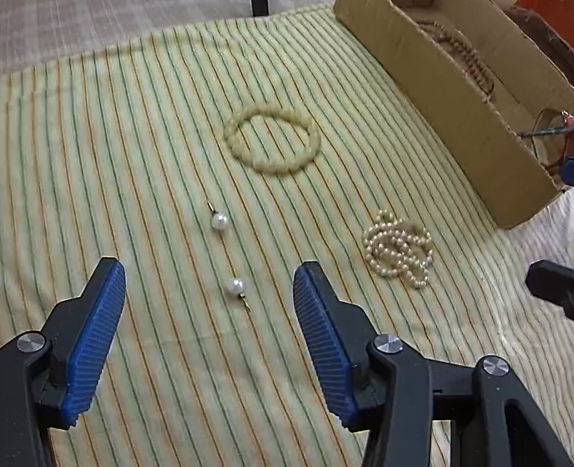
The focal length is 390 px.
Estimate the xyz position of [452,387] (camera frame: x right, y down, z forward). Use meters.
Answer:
(0.039, 0.036, 0.077)

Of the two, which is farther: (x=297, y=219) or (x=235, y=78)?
(x=235, y=78)

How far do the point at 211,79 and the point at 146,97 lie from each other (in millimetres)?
49

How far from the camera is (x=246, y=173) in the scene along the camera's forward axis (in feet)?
0.742

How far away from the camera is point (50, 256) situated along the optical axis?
17.3cm

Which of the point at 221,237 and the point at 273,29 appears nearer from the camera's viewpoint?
the point at 221,237

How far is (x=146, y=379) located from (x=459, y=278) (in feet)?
0.636

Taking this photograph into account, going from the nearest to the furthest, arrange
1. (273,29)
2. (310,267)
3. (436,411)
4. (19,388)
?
(19,388) < (436,411) < (310,267) < (273,29)

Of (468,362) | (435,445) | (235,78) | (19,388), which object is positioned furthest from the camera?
(235,78)

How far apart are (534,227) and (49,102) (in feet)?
1.255

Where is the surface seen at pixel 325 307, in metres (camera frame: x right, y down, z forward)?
(0.010, 0.019, 0.099)

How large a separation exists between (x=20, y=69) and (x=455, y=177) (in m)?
0.337

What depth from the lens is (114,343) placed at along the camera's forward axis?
16.8 cm

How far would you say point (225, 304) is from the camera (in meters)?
0.191

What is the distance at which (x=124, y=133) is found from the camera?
214 millimetres

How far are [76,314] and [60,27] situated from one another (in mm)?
278

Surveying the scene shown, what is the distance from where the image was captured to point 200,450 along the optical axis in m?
0.159

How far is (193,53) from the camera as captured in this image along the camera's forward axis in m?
0.256

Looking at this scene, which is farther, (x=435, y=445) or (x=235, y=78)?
(x=235, y=78)

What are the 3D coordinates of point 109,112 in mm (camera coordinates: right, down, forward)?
(-112, -76, 217)

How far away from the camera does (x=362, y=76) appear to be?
29.3 centimetres

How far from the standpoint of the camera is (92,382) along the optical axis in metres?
0.078

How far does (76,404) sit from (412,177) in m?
0.244
